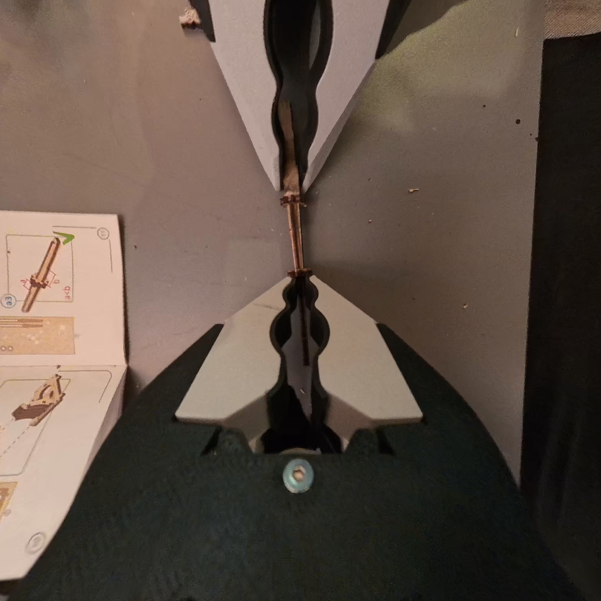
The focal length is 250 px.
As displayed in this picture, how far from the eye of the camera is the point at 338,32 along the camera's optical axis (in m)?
0.091

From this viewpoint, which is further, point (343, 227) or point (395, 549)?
point (343, 227)

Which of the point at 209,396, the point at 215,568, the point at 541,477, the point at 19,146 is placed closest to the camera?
the point at 215,568

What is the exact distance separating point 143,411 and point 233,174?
0.130 metres

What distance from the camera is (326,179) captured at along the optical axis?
0.491 feet

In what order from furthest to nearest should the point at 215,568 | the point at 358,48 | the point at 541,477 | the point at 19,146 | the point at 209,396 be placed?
1. the point at 541,477
2. the point at 19,146
3. the point at 358,48
4. the point at 209,396
5. the point at 215,568

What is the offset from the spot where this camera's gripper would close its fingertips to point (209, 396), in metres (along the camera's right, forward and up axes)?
(-0.025, -0.083, -0.041)

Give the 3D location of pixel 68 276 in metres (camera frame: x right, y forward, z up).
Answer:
(-0.132, 0.144, 0.014)

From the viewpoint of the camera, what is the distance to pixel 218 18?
0.285ft

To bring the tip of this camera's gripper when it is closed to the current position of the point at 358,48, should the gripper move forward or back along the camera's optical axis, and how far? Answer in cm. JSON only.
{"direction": "back", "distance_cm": 5.7}

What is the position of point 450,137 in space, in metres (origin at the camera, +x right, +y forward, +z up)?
(0.090, 0.152, 0.098)

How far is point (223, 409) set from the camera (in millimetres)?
65

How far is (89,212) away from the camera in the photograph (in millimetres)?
143

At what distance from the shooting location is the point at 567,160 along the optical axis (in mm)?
157

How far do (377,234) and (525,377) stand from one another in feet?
0.471

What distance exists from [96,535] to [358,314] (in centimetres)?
8.8

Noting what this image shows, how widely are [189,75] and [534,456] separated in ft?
1.083

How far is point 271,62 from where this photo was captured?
0.096 m

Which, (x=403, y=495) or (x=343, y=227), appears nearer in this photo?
(x=403, y=495)

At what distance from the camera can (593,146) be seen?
157mm

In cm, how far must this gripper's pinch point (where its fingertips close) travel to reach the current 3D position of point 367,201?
6.0

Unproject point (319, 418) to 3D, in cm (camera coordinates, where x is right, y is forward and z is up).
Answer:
(0.6, 7.6, -3.6)

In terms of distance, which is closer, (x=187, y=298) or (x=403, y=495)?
(x=403, y=495)

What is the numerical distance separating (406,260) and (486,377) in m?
0.098

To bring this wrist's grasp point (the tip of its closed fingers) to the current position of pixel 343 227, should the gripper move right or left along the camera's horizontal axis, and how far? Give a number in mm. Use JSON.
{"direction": "right", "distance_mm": 26}

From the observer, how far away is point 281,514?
4.4 centimetres

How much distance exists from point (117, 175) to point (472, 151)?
0.209 metres
